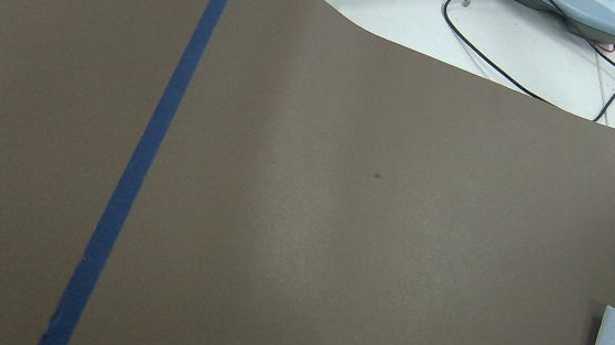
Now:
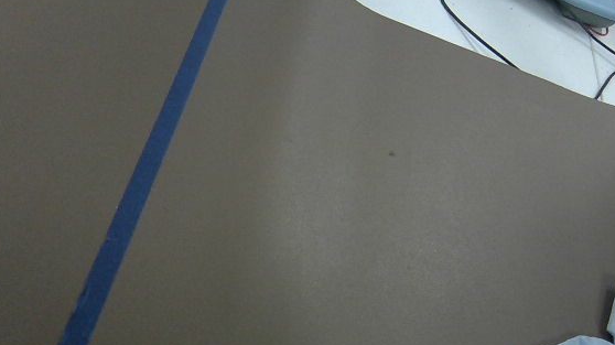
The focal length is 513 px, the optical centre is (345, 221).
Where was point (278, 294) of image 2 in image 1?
[252, 317]
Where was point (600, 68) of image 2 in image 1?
[605, 86]
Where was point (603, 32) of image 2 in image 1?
[610, 48]
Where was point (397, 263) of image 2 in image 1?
[376, 287]
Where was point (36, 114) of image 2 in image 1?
[21, 132]
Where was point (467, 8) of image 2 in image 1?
[471, 23]
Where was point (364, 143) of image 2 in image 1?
[349, 164]
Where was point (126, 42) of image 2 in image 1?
[114, 61]
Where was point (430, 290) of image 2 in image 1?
[408, 315]
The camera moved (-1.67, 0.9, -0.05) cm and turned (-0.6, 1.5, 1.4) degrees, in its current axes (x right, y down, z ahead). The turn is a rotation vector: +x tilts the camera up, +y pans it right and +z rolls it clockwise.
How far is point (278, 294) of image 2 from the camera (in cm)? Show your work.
Same point in image 1: (252, 317)
Lens distortion: small
Corrected for the turn = (252, 317) rotated by (0.6, -1.5, -1.4) degrees = (241, 314)
Parallax in x = 241 − 278 = -37 px
Pixels from centre = 241 − 345 = -104 px
Depth = (focal length × move right − pixels from centre × move ahead) / parallax = (513 × (-1.67) − (-104) × (-0.05)) / (-37) = (-856.71 − 5.2) / (-37) = -861.91 / (-37) = 23.3 cm
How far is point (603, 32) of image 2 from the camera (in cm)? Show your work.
Same point in image 1: (610, 48)
Lens distortion: small
Corrected for the turn = (610, 48) rotated by (0.6, -1.5, -1.4) degrees = (590, 38)
Parallax in x = 590 − 603 = -13 px
Pixels from centre = 590 − 345 = 245 px
Depth = (focal length × move right − pixels from centre × move ahead) / parallax = (513 × (-1.67) − 245 × (-0.05)) / (-13) = (-856.71 − (-12.25)) / (-13) = -844.46 / (-13) = 65.0 cm
